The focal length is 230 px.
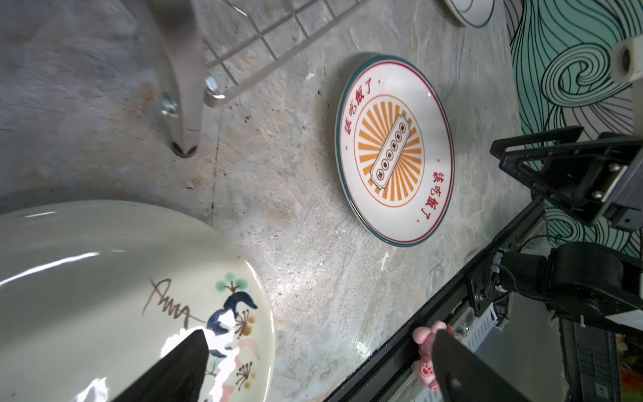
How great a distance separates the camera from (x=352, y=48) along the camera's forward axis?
263 millimetres

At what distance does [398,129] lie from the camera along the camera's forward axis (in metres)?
0.297

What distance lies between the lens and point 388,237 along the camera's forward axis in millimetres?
251

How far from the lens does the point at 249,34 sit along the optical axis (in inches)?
7.84

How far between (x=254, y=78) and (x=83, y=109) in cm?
11.3

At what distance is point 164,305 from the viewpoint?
5.97 inches

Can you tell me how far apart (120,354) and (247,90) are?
0.192 m

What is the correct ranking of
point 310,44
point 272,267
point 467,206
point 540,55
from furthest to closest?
point 540,55
point 467,206
point 310,44
point 272,267

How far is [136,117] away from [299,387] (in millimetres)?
240

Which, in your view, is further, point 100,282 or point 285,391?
point 285,391

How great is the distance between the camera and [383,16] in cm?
29.3

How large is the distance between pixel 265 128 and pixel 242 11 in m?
0.089

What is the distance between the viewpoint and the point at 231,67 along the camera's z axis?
19.0cm

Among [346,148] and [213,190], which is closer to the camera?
[213,190]

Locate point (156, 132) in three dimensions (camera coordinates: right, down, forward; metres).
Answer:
(-0.113, -0.044, 0.160)

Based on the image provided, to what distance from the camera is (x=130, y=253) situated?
0.141 m

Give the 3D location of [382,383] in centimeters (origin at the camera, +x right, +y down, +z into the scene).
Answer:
(7.0, 19.5, 26.3)

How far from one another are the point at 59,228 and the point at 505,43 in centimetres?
71.0

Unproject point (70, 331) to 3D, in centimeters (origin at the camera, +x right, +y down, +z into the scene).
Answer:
(-14.1, 6.8, 12.8)

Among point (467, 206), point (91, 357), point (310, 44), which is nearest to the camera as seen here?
point (91, 357)

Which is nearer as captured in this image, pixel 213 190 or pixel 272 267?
pixel 213 190

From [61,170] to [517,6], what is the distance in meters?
0.809

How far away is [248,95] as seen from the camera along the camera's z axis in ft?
0.645
